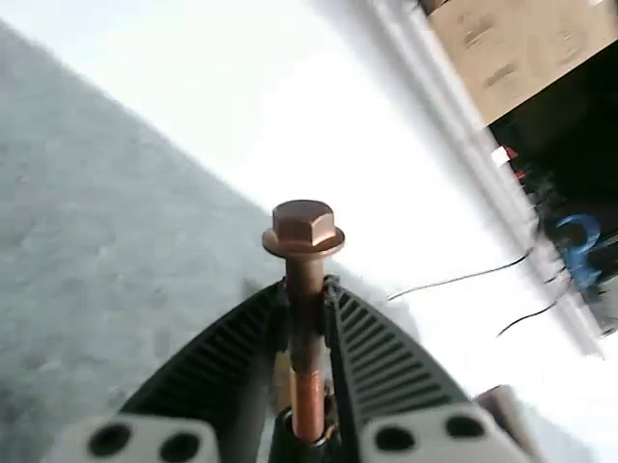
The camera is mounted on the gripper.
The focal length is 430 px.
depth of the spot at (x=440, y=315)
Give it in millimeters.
I'd estimate 863mm.
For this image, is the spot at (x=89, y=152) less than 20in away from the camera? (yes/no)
Yes.
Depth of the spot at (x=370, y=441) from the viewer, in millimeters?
Approximately 76mm.
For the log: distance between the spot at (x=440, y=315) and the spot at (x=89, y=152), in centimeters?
Somewhere around 69.5cm.
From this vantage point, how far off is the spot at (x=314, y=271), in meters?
That's 0.131m.
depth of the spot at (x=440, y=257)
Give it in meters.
Roughly 0.780m from the viewpoint.
